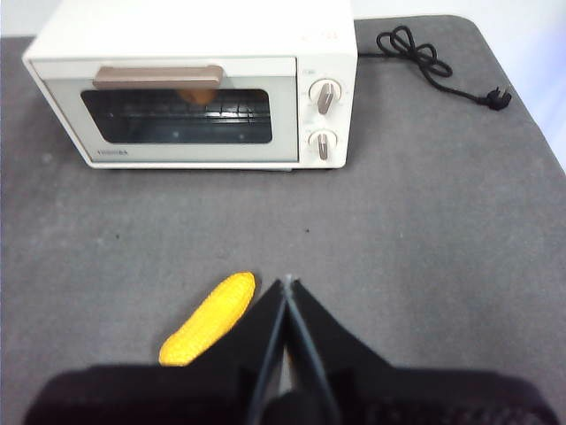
- The point at [201, 336] — depth?
- 0.40 metres
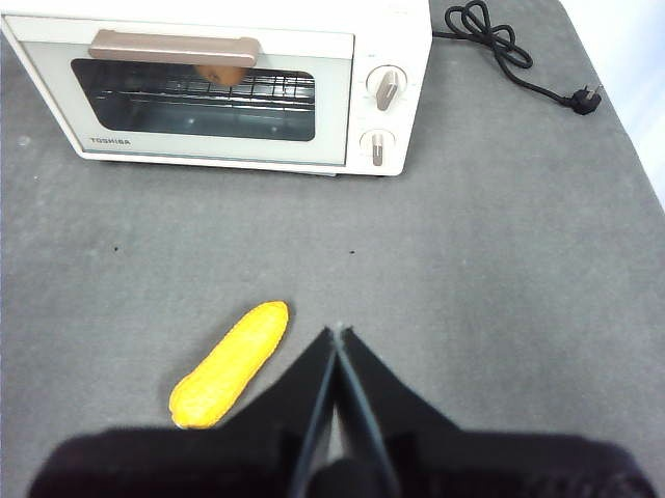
- The point at [373, 440] — depth?
- 0.08 metres
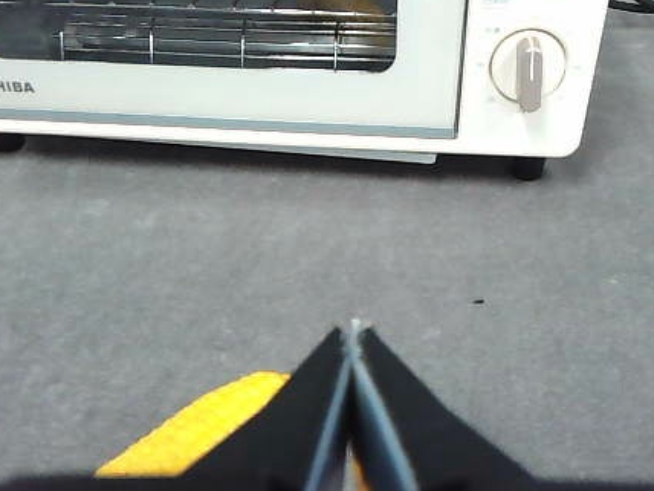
- The point at [546, 9] — depth?
- 0.31 metres
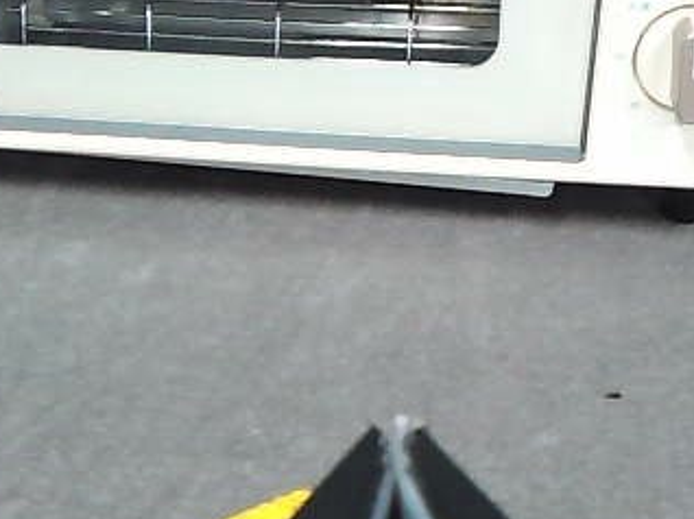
- The point at [651, 203] — depth?
- 0.40 metres
